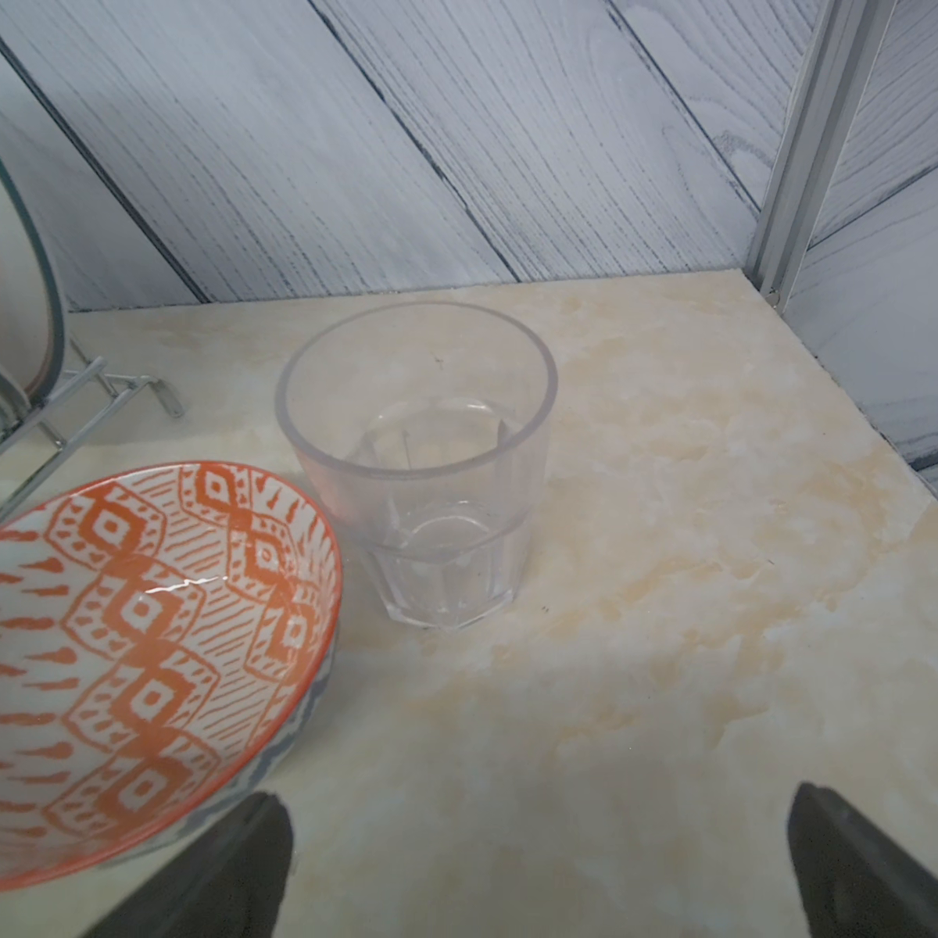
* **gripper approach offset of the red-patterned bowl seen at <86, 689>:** 60 mm.
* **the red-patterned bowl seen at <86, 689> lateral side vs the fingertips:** Left.
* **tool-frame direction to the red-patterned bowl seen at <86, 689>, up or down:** Down.
